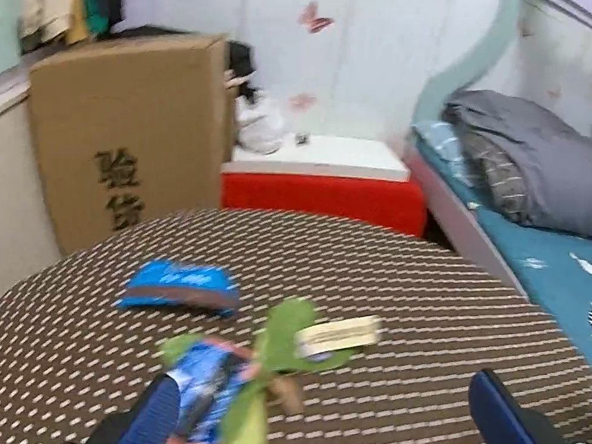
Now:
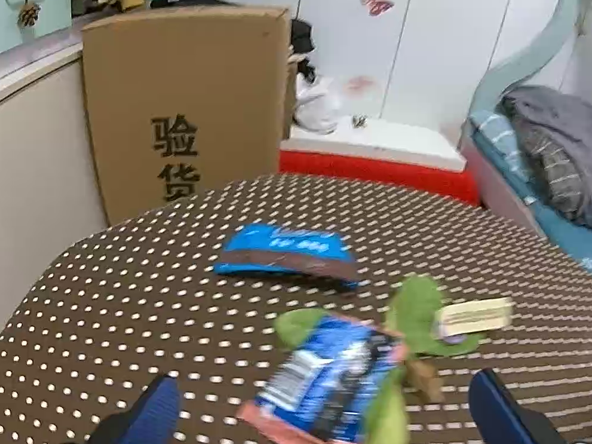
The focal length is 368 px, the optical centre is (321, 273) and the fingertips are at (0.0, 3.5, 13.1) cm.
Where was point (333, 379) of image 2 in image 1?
[193, 395]
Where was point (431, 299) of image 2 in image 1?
[303, 320]
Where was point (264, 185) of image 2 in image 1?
[173, 221]
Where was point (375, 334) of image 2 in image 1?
[230, 355]
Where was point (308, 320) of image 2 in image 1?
[185, 344]
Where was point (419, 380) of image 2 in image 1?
[281, 394]
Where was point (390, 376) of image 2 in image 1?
[246, 391]
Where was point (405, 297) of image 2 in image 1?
[278, 320]
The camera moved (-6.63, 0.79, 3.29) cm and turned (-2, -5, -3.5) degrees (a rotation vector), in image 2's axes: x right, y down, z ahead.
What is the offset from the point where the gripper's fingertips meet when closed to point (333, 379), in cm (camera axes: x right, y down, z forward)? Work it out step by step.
Same point in image 1: (193, 395)
Lens distortion: too large to triangulate
Depth by eye ≈ 17.0 cm
Right of the camera ≈ 0.6 cm
Down from the camera ≈ 5.1 cm
From the fingertips = (right, down, depth) − fingertips = (0.6, 5.1, 17.0) − (0.0, 3.5, 13.1) = (0.6, 1.6, 3.9) cm
If I closed now, would that point be between the fingertips? no
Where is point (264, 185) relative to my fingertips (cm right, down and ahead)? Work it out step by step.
Same point in image 1: (173, 221)
Lens distortion: too large to triangulate
Depth by eye ≈ 33.2 cm
Right of the camera ≈ -5.3 cm
Down from the camera ≈ -8.1 cm
From the fingertips = (right, down, depth) − fingertips = (-5.3, -8.1, 33.2) − (0.0, 3.5, 13.1) = (-5.3, -11.6, 20.1) cm
If I closed now, would that point be between the fingertips? no
